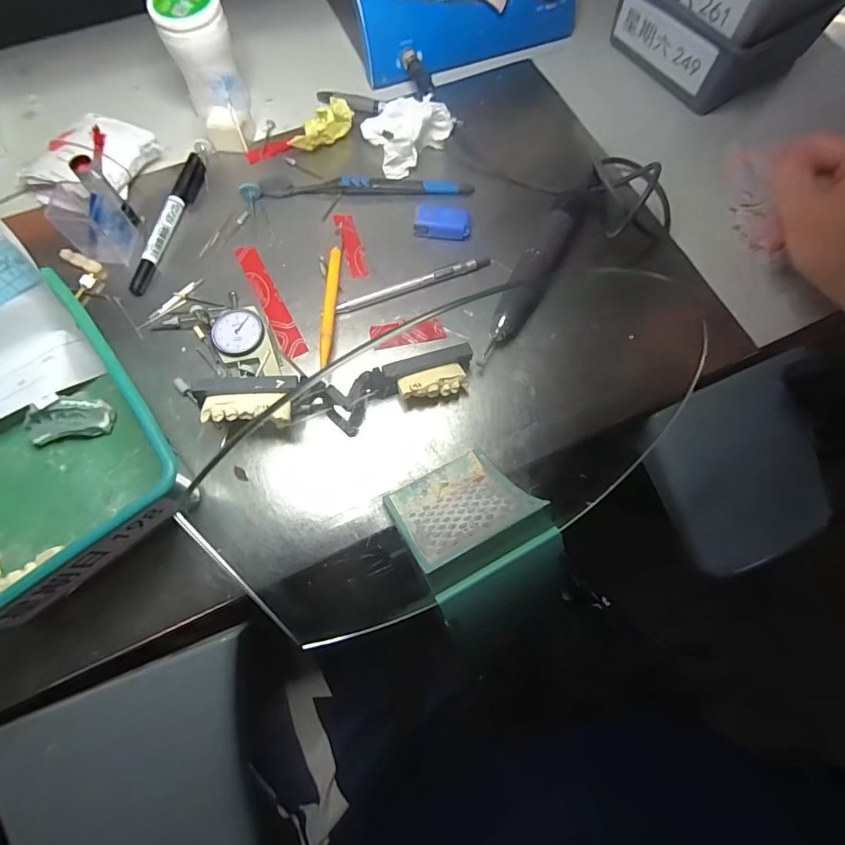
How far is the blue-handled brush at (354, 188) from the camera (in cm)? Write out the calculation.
Edges: (261, 187), (472, 185)
True size across the view ≈ 18.1 cm
Apparent size = sqrt((472 - 261)^2 + (187 - 185)^2) = 211 px
Focal length ≈ 460 px
Distance from the camera = focal length * true size / apparent size = 460 * 18.1 / 211 = 39.5 cm
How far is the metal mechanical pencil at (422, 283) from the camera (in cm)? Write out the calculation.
Edges: (335, 310), (489, 260)
True size across the view ≈ 12.9 cm
Apparent size = sqrt((489 - 335)^2 + (310 - 260)^2) = 162 px
Distance from the camera = focal length * true size / apparent size = 460 * 12.9 / 162 = 36.6 cm
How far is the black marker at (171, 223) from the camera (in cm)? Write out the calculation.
Edges: (203, 157), (132, 294)
True size across the view ≈ 12.5 cm
Apparent size = sqrt((203 - 132)^2 + (294 - 157)^2) = 154 px
Distance from the camera = focal length * true size / apparent size = 460 * 12.5 / 154 = 37.3 cm
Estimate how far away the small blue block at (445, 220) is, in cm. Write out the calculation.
Edges: (413, 220), (470, 225)
True size across the view ≈ 4.8 cm
Apparent size = sqrt((470 - 413)^2 + (225 - 220)^2) = 57 px
Distance from the camera = focal length * true size / apparent size = 460 * 4.8 / 57 = 38.7 cm
